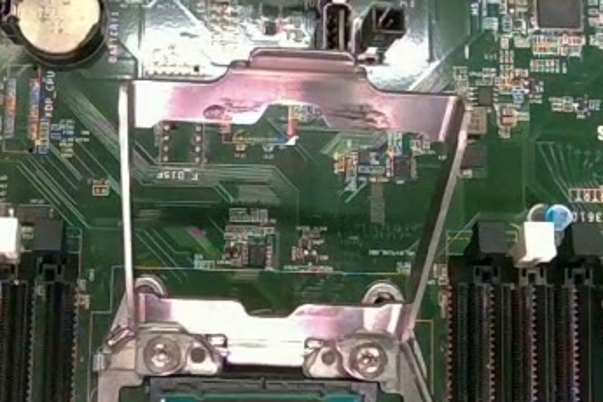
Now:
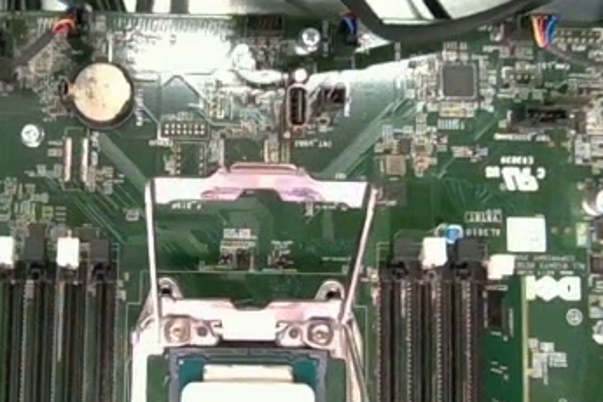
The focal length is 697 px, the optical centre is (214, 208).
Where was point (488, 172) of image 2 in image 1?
[601, 133]
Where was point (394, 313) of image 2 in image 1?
[473, 330]
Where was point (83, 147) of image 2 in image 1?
[32, 92]
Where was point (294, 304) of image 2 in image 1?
[333, 310]
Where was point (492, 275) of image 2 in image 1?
out of view
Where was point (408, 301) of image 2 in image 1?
[490, 313]
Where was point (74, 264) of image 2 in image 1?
[11, 255]
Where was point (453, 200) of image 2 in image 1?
[553, 171]
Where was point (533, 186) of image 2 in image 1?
out of view
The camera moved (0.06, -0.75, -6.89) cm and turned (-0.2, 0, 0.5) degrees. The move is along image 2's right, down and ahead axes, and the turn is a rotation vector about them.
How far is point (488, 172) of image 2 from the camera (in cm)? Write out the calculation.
Match in image 1: (601, 133)
Lens distortion: small
Without the rotation = (601, 133) rotated by (0.2, 0, -0.5) degrees = (600, 127)
Parallax in x = 600 - 488 = 112 px
Pixels from centre = 600 - 214 = 386 px
Depth = (focal length * move right - pixels from centre * move ahead) / parallax = (697 * 0.06 - 386 * (-6.89)) / 112 = (41.82 - (-2659.54)) / 112 = 2701.36 / 112 = 24.1 cm
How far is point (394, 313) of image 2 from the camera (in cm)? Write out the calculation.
Match in image 1: (473, 330)
Lens distortion: small
Without the rotation = (473, 330) rotated by (0.2, 0, -0.5) degrees = (474, 325)
Parallax in x = 474 - 394 = 80 px
Pixels from centre = 474 - 214 = 260 px
Depth = (focal length * move right - pixels from centre * move ahead) / parallax = (697 * 0.06 - 260 * (-6.89)) / 80 = (41.82 - (-1791.4)) / 80 = 1833.22 / 80 = 22.9 cm
